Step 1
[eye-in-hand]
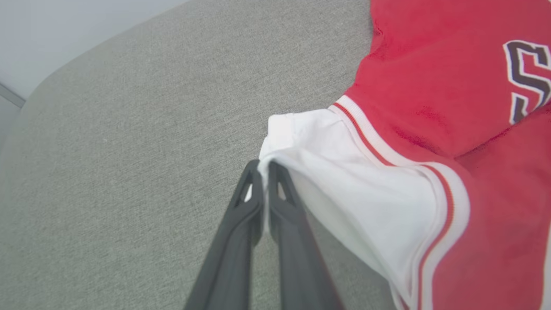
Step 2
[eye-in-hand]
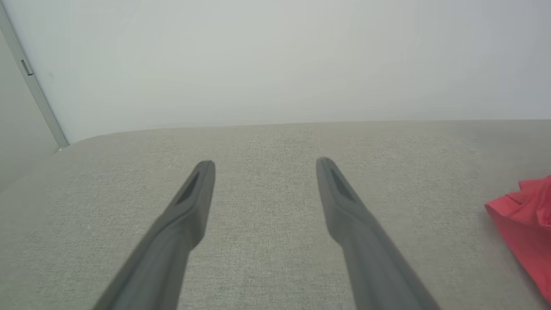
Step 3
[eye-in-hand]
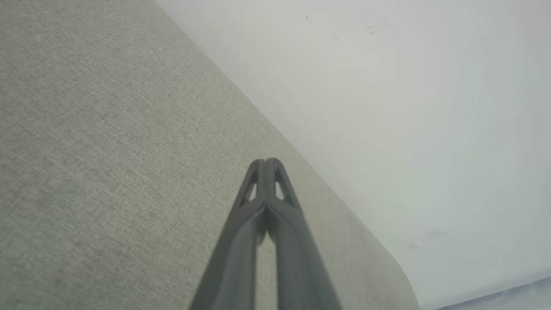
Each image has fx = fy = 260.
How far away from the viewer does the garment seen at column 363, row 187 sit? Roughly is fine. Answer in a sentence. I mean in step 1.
Relative to the camera, the garment seen at column 363, row 187 sits at a depth of 12 cm.
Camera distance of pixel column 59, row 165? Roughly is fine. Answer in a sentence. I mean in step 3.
Looking through the camera, pixel column 59, row 165 is about 16 cm away.
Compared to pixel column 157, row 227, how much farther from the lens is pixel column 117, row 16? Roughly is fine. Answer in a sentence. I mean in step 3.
The additional distance from the camera to pixel column 117, row 16, beyond pixel column 157, row 227, is 8 cm.
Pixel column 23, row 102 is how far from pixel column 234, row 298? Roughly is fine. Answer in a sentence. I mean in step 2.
A straight line from pixel column 234, row 298 to pixel column 23, row 102 would be 73 cm long.
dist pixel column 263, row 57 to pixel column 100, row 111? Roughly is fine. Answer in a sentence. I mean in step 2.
The real-world distance between pixel column 263, row 57 and pixel column 100, row 111 is approximately 45 cm.
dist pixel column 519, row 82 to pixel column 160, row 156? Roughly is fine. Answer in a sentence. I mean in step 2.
distance from pixel column 519, row 82 to pixel column 160, row 156 is roughly 83 cm
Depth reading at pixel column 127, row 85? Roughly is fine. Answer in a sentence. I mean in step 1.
Pixel column 127, row 85 has a depth from the camera of 29 cm.
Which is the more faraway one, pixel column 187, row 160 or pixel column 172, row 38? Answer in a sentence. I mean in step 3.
Of pixel column 187, row 160 and pixel column 172, row 38, the more distant from the viewpoint is pixel column 172, row 38.
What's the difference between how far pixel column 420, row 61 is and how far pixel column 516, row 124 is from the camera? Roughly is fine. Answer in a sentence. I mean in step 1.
Measured from the camera, pixel column 420, row 61 sits behind pixel column 516, row 124 by 3 cm.
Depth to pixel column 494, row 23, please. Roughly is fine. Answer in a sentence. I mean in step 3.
The distance between the lens and pixel column 494, row 23 is 51 cm.
